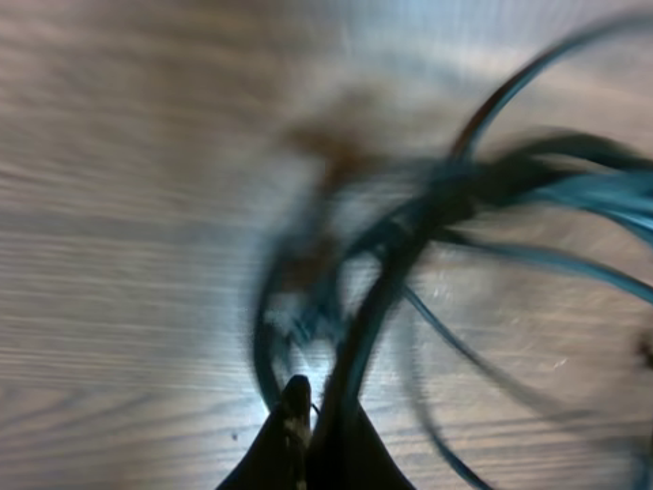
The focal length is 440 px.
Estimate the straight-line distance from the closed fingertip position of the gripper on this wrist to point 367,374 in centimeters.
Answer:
11.8

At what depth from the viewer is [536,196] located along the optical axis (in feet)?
0.550

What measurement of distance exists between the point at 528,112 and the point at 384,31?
0.189 ft

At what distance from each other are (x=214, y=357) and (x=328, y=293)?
2.43 inches

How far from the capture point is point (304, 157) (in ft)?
0.515

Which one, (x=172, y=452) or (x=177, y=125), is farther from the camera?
(x=172, y=452)

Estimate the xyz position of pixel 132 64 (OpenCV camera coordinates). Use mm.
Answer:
(-62, -57, 140)

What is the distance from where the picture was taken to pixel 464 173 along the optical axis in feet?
0.533

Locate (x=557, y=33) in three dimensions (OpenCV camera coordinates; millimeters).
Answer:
(74, -68, 141)

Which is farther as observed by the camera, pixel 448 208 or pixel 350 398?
pixel 448 208

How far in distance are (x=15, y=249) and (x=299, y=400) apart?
148mm

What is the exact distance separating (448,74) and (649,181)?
0.299ft

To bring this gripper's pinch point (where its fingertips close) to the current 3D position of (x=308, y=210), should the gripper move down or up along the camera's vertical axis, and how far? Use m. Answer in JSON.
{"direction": "up", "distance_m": 0.047}

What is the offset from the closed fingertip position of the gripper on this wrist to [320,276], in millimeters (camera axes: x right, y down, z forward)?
(-2, -21, 86)

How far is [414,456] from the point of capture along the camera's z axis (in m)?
0.239

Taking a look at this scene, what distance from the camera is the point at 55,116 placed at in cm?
14.7

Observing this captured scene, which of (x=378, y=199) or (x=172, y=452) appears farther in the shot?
(x=172, y=452)

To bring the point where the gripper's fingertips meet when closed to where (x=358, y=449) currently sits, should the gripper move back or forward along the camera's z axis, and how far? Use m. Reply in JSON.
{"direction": "back", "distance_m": 0.032}

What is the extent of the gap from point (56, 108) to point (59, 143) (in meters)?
0.012

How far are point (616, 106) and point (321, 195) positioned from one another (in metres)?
0.108

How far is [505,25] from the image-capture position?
0.139 meters

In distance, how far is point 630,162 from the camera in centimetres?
16.3

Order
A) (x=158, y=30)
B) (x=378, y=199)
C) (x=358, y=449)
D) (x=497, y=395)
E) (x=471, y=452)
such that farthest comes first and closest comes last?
1. (x=471, y=452)
2. (x=497, y=395)
3. (x=378, y=199)
4. (x=158, y=30)
5. (x=358, y=449)

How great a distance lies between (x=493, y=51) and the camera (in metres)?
0.143

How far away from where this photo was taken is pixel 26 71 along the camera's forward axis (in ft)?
0.459

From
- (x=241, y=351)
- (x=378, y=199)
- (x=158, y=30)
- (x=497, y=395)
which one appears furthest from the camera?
(x=497, y=395)

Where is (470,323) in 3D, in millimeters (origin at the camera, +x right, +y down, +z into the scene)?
(64, 35, 196)
